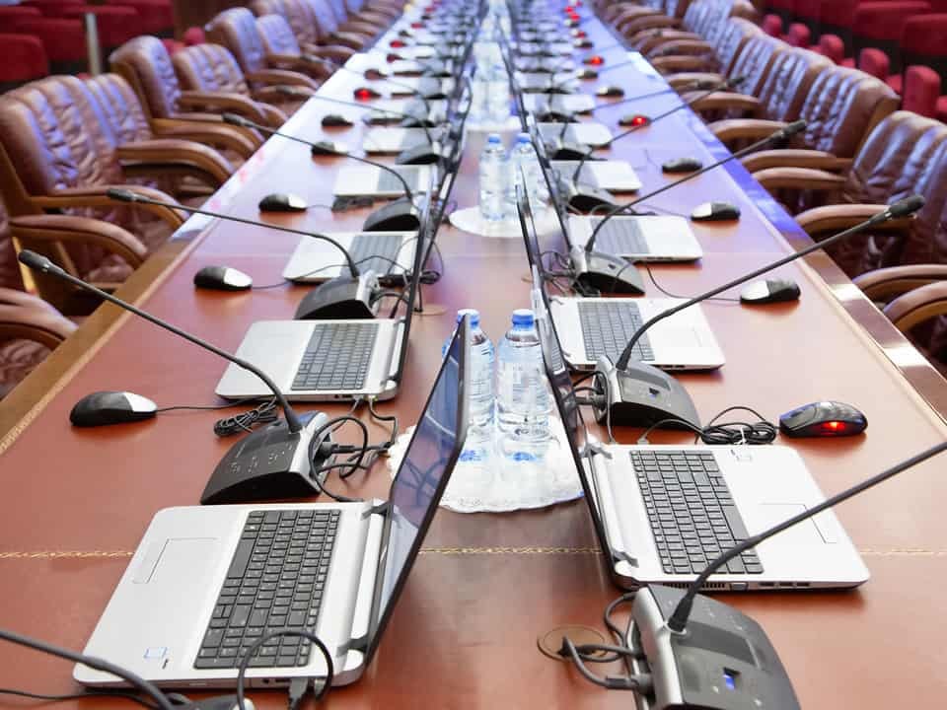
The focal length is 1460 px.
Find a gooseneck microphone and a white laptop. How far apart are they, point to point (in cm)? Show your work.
Gooseneck microphone: pixel (664, 390), depth: about 188.1 cm
White laptop: pixel (280, 572), depth: about 155.1 cm
Difference in the image plane: about 48.8 cm
Depth difference = 188.1 - 155.1 = 33.0 cm
Straight-line distance = sqrt(difference in the image plane^2 + depth difference^2) = sqrt(48.8^2 + 33.0^2) = 58.9 cm
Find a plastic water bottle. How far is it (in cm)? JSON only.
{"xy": [478, 390], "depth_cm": 182.8}
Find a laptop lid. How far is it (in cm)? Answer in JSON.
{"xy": [421, 480], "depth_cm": 146.0}
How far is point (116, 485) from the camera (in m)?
1.766
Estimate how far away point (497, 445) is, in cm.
180.7
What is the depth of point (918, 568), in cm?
160.4
